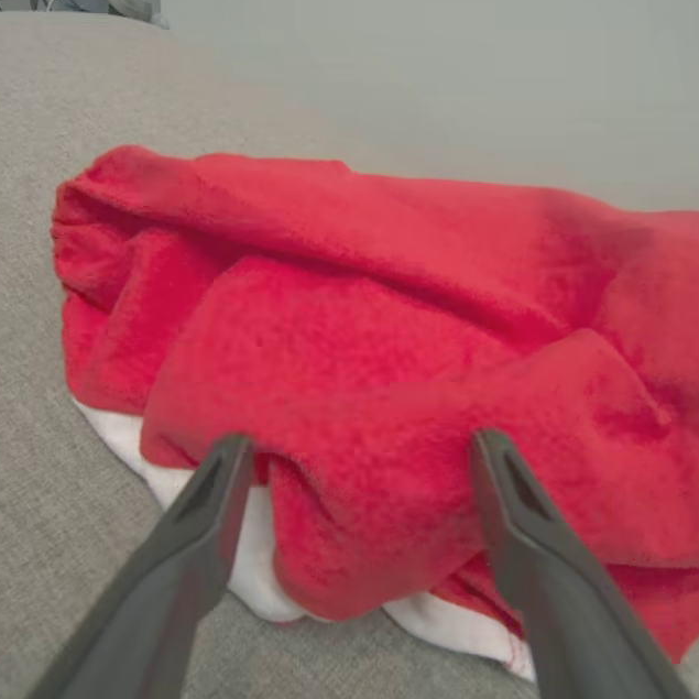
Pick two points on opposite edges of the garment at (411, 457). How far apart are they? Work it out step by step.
Physical span ≈ 12.4 cm
Opposite edges: (390, 618), (448, 180)
Span in pixels = √((448 - 390)² + (618 - 180)²) = 442 px
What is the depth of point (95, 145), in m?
0.266
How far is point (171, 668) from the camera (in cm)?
6.9
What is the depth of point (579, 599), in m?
0.068
